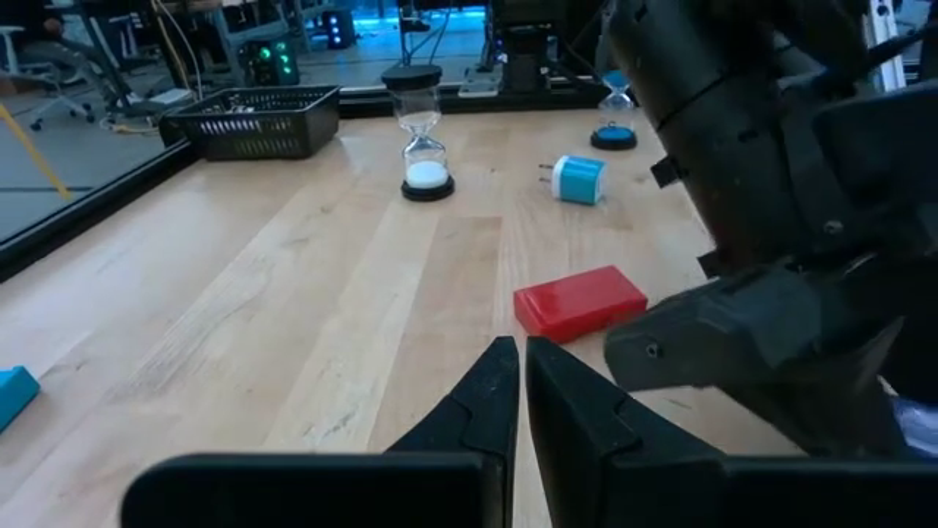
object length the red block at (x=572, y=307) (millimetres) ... 64
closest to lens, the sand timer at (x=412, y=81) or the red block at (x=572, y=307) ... red block
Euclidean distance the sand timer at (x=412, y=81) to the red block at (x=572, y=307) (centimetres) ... 21.4
